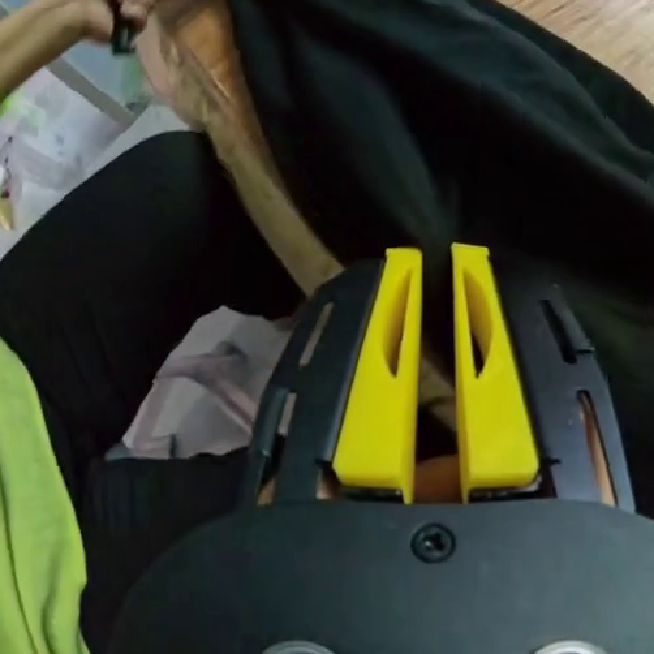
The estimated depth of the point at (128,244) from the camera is 34.4 cm.
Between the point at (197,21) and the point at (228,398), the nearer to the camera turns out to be the point at (197,21).
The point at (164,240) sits 36.9 cm from the camera.
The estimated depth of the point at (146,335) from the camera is 37.7 cm.
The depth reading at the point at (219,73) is 34.4 cm.
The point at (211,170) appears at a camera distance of 38.7 cm.
